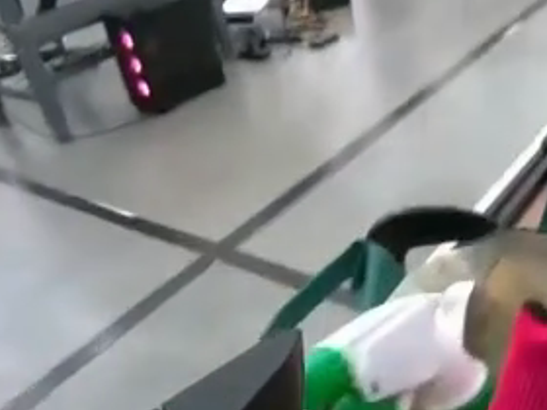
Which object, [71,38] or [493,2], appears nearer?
[71,38]

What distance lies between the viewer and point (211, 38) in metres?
3.418

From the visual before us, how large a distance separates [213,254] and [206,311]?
0.280 metres

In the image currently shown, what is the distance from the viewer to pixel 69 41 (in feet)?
11.606

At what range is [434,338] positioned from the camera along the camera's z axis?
0.201 metres

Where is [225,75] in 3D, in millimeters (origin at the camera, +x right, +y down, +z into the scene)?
(-243, -709, 3664)

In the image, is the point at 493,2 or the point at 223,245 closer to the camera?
the point at 223,245

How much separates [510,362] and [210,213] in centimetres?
223.8

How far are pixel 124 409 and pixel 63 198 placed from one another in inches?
52.19

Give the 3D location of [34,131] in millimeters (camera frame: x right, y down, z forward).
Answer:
(-1166, -353, 3435)

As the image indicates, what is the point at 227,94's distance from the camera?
3392mm

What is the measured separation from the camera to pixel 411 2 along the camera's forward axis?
4.226 meters

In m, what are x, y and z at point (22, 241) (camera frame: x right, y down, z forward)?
(-0.904, 0.141, 2.504)

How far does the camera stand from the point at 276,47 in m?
3.919

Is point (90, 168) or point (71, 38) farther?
point (71, 38)

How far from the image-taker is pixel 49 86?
3.172 m

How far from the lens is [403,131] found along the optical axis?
263.4 centimetres

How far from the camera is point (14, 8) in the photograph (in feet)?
9.960

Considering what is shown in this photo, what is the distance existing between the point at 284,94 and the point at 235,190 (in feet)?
3.017

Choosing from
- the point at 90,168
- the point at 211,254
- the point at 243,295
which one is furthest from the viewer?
the point at 90,168

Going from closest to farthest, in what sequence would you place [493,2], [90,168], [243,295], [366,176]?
[243,295], [366,176], [90,168], [493,2]

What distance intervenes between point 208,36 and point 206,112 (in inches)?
17.21
